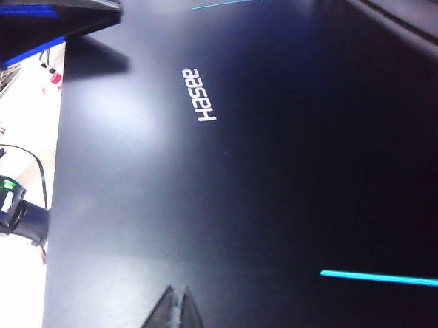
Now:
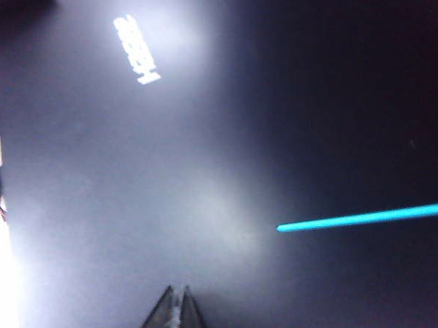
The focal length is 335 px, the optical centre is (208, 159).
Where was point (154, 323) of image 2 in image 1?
on the gripper
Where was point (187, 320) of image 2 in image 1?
on the gripper
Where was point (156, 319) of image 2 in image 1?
on the gripper
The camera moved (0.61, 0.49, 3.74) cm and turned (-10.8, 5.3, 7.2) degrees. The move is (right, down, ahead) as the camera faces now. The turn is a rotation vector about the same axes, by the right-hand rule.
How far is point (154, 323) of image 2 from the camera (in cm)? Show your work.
Same point in image 1: it moves with the camera, so can't triangulate
Estimated depth ≈ 8.1 cm
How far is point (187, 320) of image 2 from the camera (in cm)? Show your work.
Same point in image 1: it moves with the camera, so can't triangulate
Estimated depth ≈ 8.1 cm
